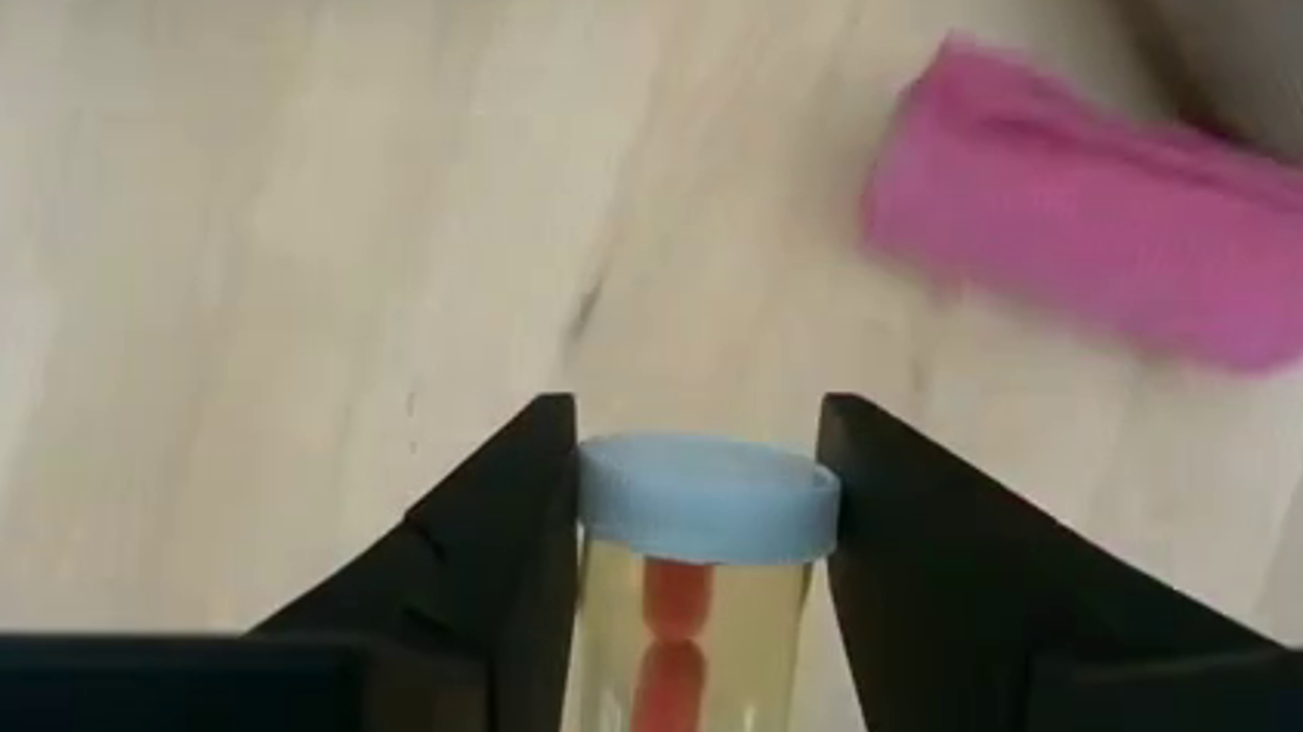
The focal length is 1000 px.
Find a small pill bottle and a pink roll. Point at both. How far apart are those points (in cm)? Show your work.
Small pill bottle: pixel (708, 508), depth ≈ 8.6 cm
Pink roll: pixel (1085, 211), depth ≈ 23.1 cm
Difference in the image plane ≈ 11.0 cm
Depth difference = 23.1 − 8.6 = 14.5 cm
Distance = √(difference in the image plane² + depth difference²) = √(11.0² + 14.5²) = 18.2 cm
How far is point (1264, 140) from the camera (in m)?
0.239
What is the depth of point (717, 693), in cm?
9.2
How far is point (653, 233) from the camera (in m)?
0.280
